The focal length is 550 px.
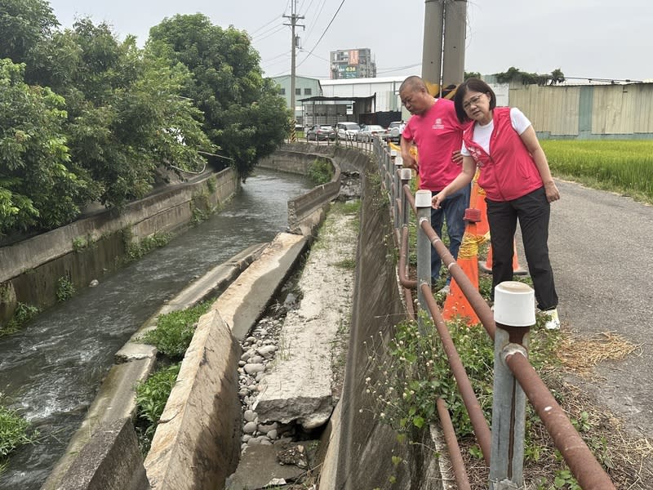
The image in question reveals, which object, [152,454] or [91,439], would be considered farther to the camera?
[152,454]

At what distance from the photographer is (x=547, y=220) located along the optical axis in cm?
369

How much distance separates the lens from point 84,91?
13.4 metres

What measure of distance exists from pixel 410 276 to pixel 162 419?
8.82 feet

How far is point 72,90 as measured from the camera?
1220cm

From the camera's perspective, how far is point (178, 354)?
7473mm

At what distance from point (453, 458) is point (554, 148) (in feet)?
67.3

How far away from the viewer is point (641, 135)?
94.0 feet

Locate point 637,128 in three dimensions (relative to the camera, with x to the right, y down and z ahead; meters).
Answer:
(16.34, -6.11, 28.73)

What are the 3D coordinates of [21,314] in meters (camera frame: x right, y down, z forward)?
(-5.18, 1.19, 9.30)

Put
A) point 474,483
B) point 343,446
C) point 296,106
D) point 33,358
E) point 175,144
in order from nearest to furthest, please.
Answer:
point 474,483, point 343,446, point 33,358, point 175,144, point 296,106

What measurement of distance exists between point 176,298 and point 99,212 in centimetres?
469

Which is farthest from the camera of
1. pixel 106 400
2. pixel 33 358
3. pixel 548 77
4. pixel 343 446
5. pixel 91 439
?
pixel 548 77

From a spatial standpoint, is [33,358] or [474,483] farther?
[33,358]

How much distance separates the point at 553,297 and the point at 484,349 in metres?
1.03

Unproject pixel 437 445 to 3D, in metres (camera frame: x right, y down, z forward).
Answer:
(0.51, 0.92, 2.52)

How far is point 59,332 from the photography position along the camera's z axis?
29.3 feet

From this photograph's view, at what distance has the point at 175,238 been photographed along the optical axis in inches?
652

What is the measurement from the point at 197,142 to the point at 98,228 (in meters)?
7.49

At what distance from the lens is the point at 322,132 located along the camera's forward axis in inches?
1559

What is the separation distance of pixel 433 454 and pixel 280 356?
13.8ft

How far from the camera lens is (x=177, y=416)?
191 inches
